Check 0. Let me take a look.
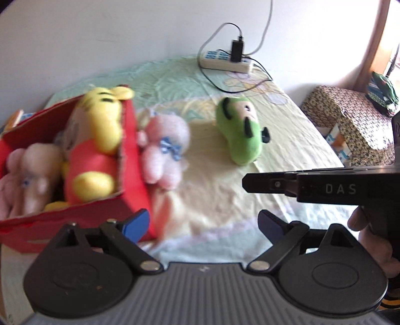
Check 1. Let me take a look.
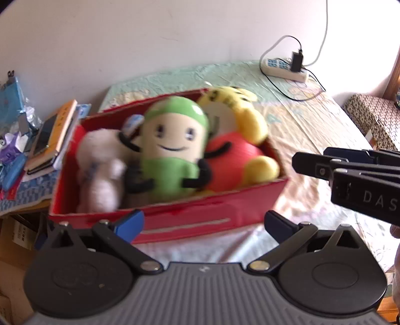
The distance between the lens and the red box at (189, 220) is 8.3 in.
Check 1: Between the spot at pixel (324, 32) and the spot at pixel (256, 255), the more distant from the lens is the spot at pixel (324, 32).
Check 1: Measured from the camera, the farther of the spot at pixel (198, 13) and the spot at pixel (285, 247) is the spot at pixel (198, 13).
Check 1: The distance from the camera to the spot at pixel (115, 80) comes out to 23.5 in.
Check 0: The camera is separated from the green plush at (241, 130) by 11.3 in.
